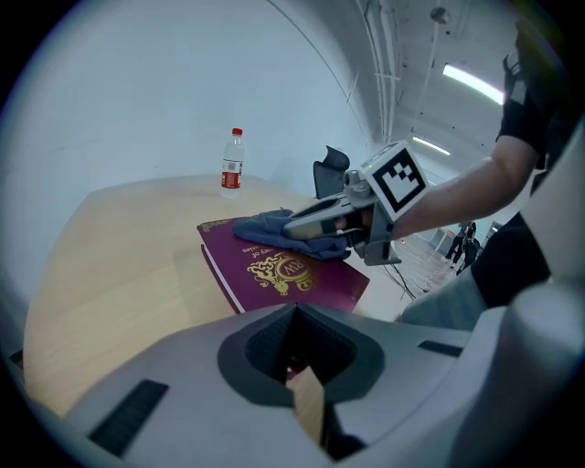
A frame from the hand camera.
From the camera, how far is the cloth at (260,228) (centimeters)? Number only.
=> 19.8
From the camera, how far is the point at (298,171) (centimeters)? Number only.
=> 158.2
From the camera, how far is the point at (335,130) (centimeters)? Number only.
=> 175.5
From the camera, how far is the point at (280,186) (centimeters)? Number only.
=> 84.7
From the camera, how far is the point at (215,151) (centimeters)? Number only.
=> 73.9
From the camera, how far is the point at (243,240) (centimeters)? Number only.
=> 18.9
